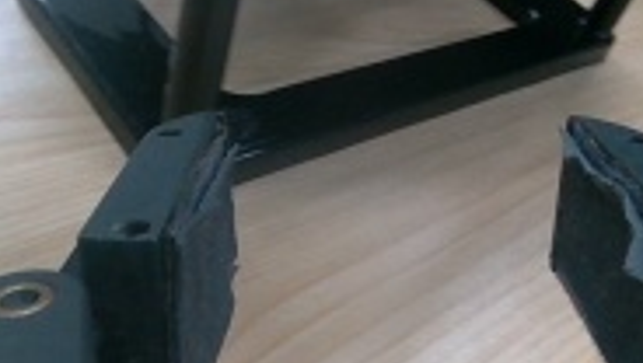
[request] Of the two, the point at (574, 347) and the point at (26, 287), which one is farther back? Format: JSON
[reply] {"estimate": "point at (574, 347)"}
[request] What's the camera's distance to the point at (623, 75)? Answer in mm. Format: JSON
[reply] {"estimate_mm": 392}
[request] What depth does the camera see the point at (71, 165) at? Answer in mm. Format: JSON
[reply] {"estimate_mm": 249}
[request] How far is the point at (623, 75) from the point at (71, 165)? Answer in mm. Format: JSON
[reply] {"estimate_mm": 283}
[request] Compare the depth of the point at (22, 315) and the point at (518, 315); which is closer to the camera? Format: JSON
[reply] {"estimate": "point at (22, 315)"}
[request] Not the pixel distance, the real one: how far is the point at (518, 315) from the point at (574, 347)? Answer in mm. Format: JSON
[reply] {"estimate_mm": 21}
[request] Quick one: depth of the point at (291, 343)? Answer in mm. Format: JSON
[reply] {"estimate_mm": 223}
